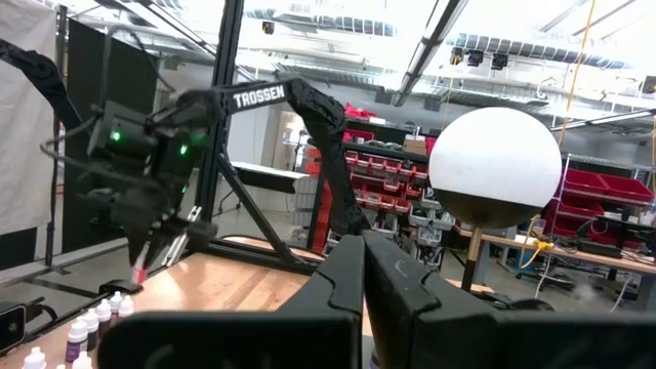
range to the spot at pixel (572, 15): 10.8 ft
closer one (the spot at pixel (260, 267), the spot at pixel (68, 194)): the spot at pixel (260, 267)
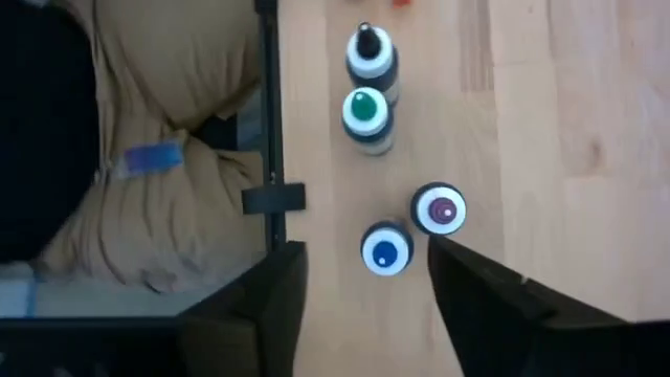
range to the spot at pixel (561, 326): 0.2 ft
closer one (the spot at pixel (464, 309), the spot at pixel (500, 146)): the spot at pixel (464, 309)
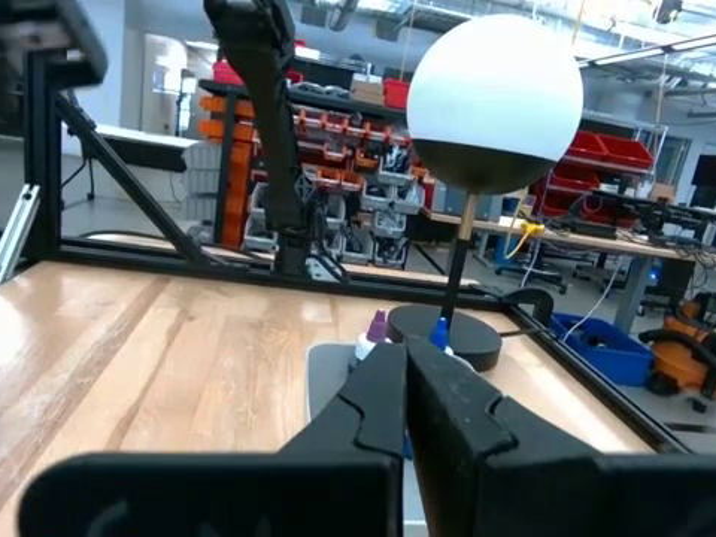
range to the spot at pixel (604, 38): 15.7 ft
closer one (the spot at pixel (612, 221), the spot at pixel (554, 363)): the spot at pixel (554, 363)
